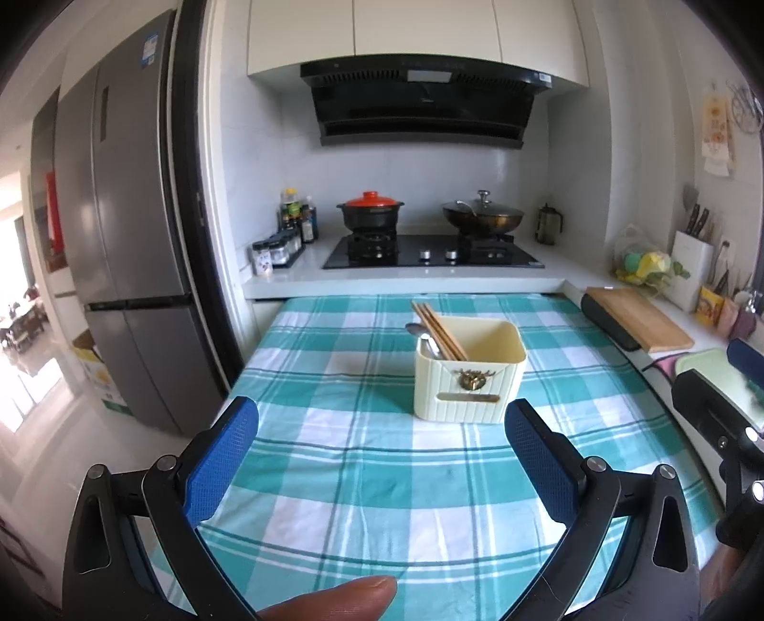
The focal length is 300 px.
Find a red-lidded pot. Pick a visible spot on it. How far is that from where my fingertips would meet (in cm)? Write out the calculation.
Where the fingertips would meet: at (379, 393), depth ~ 13.1 cm
Red-lidded pot: at (372, 212), depth ~ 97.7 cm
Forward = object depth - fingertip depth = 97.7 - 13.1 = 84.6 cm
Right of the fingertips ~ -2.4 cm
Down from the fingertips ~ -39.4 cm
Distance = sqrt(forward**2 + right**2 + down**2) = sqrt(84.6**2 + (-2.4)**2 + (-39.4)**2) = 93.4 cm
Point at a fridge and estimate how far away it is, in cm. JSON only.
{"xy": [149, 201], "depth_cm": 66.1}
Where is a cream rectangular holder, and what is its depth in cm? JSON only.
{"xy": [452, 391], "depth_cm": 40.8}
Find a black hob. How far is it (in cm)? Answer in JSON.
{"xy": [375, 249], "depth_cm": 103.1}
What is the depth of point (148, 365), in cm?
97.4
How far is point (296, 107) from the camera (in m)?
1.06
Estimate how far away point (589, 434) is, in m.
0.37
